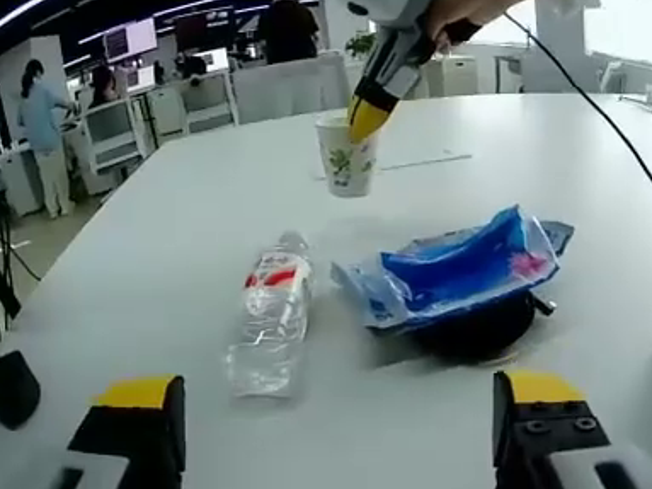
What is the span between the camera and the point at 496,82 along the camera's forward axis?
2.992 m

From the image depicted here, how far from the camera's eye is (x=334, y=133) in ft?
1.183

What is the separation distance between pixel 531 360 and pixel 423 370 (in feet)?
0.282

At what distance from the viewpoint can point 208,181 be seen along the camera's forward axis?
67.2cm

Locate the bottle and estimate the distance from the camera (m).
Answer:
(266, 336), 0.254 m

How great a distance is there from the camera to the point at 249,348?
0.254 meters

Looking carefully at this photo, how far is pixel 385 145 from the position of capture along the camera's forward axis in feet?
2.338

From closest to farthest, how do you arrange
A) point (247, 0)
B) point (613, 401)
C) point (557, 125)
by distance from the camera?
point (613, 401) < point (557, 125) < point (247, 0)

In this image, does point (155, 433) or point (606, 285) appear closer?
point (155, 433)

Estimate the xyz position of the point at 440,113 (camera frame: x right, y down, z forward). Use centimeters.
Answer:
(31.8, -36.3, 91.9)

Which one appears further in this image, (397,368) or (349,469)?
(397,368)

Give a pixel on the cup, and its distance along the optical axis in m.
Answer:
(346, 157), 0.373 m

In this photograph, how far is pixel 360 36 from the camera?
3382 millimetres

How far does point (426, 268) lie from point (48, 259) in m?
2.866

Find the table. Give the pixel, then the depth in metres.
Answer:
(106, 309), 0.355 metres

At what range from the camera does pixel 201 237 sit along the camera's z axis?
1.552 feet

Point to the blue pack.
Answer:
[453, 271]

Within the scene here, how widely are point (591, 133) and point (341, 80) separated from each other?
3.023ft

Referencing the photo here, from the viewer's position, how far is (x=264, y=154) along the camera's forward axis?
769 mm

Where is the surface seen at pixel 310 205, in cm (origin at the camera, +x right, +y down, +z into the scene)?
(-2.2, -5.6, 51.4)

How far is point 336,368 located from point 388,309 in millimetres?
61
